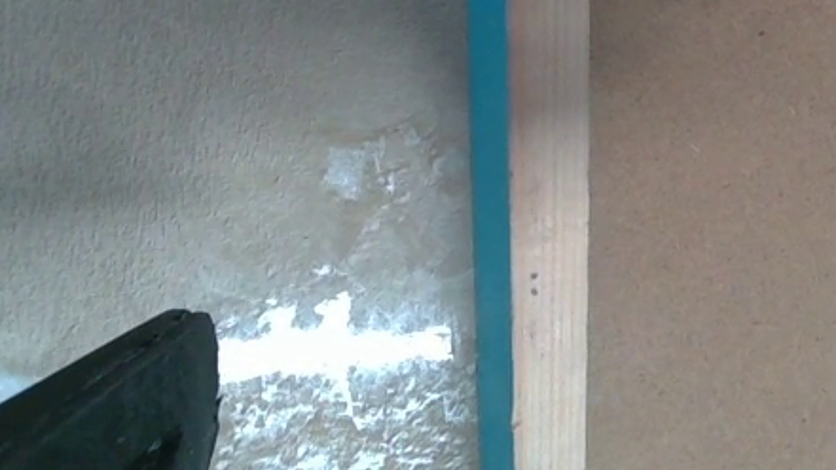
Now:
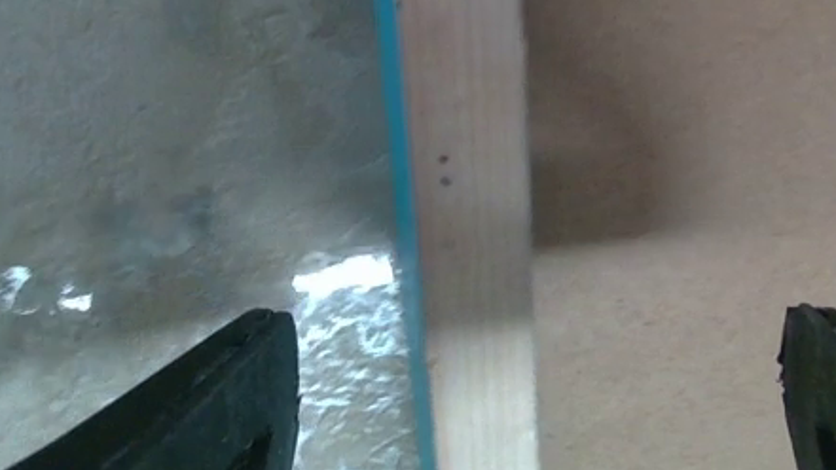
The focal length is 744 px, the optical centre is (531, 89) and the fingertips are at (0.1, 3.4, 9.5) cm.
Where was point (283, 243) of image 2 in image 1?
[394, 333]
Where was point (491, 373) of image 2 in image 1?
[556, 432]
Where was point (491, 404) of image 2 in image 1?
[555, 456]
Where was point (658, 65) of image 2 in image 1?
[672, 202]
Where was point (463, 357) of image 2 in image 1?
[538, 420]
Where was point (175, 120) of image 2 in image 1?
[328, 245]
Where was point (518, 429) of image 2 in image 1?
out of view
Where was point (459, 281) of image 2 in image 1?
[539, 362]
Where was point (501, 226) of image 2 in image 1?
[569, 323]
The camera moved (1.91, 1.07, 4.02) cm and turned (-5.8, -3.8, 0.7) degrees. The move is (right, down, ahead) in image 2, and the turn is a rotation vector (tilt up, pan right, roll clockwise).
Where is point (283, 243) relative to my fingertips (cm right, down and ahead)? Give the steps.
In image 1: (394, 333)
Lens distortion: small
With the camera's turn undone = (394, 333) rotated by (5.8, 3.8, -0.7) degrees = (450, 251)
Parallax in x = 450 - 283 = 167 px
Pixels from centre = 450 - 531 = -81 px
Depth = (focal length * move right - pixels from centre * move ahead) / parallax = (744 * 1.91 - (-81) * 4.02) / 167 = (1421.04 - (-325.62)) / 167 = 1746.66 / 167 = 10.5 cm
Right of the camera = (x - centre x) * depth / focal length = (283 - 531) * 10.5 / 744 = -3.5 cm
Down from the camera = (y - centre y) * depth / focal length = (243 - 89) * 10.5 / 744 = 2.2 cm
From the fingertips = (right, down, depth) - fingertips = (-3.5, 2.2, 10.5) - (0.1, 3.4, 9.5) = (-3.6, -1.2, 1.0) cm
If I closed now, would that point be between the fingertips? maybe
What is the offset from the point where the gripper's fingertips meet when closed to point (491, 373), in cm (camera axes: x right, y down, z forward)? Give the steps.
In image 1: (556, 432)
Lens distortion: small
With the camera's turn undone = (556, 432) rotated by (5.8, 3.8, -0.7) degrees = (607, 345)
Parallax in x = 607 - 491 = 116 px
Pixels from centre = 607 - 531 = 76 px
Depth = (focal length * move right - pixels from centre * move ahead) / parallax = (744 * 1.91 - 76 * 4.02) / 116 = (1421.04 - 305.52) / 116 = 1115.52 / 116 = 9.6 cm
Right of the camera = (x - centre x) * depth / focal length = (491 - 531) * 9.6 / 744 = -0.5 cm
Down from the camera = (y - centre y) * depth / focal length = (373 - 89) * 9.6 / 744 = 3.7 cm
From the fingertips = (right, down, depth) - fingertips = (-0.5, 3.7, 9.6) - (0.1, 3.4, 9.5) = (-0.6, 0.3, 0.1) cm
If I closed now, would that point be between the fingertips? yes
